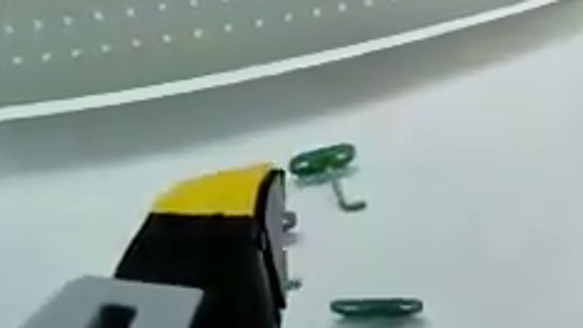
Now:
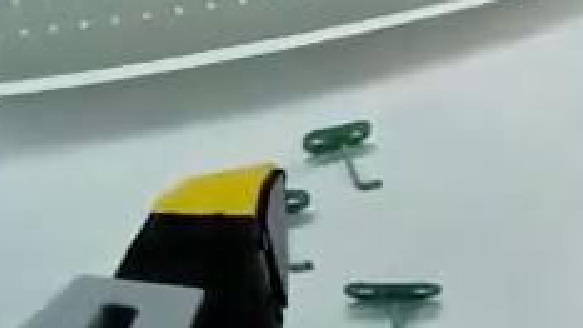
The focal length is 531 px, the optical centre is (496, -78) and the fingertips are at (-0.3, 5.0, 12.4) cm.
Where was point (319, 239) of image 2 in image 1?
[304, 258]
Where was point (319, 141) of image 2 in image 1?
[304, 164]
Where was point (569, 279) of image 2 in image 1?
[553, 294]
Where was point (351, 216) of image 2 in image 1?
[337, 236]
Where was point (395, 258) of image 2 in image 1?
[380, 275]
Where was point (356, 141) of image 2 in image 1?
[341, 163]
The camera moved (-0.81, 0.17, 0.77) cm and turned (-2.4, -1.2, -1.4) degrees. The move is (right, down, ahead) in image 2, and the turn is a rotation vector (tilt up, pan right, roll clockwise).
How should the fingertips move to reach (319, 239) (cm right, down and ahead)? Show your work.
Match in image 1: (304, 258)
Lens distortion: too large to triangulate
Depth: about 23.1 cm
Right of the camera: about -9.3 cm
Down from the camera: about 16.6 cm
Offset = (right, down, depth) - fingertips = (-9.3, 16.6, 23.1) - (-0.3, 5.0, 12.4) = (-9.0, 11.6, 10.7) cm
Would the fingertips close on that exact spot? no
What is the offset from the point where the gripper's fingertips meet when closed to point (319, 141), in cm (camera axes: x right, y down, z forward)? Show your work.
Match in image 1: (304, 164)
Lens distortion: too large to triangulate
Depth: about 28.9 cm
Right of the camera: about -10.8 cm
Down from the camera: about 13.2 cm
Offset = (right, down, depth) - fingertips = (-10.8, 13.2, 28.9) - (-0.3, 5.0, 12.4) = (-10.5, 8.2, 16.5) cm
Would the fingertips close on that exact spot? no
